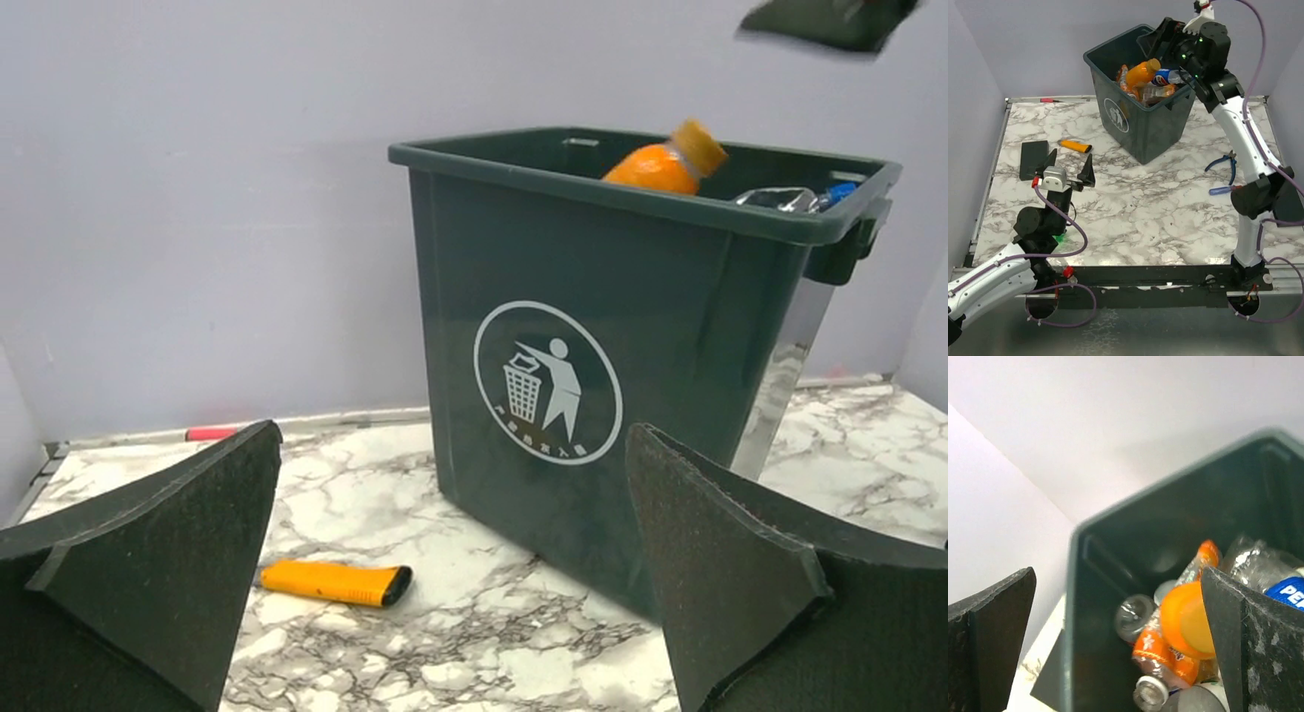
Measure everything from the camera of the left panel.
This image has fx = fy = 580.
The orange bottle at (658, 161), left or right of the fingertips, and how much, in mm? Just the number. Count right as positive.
131
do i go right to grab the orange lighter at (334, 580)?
No
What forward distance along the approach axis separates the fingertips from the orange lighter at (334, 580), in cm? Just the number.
8.8
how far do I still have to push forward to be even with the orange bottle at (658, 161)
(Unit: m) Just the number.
0.281
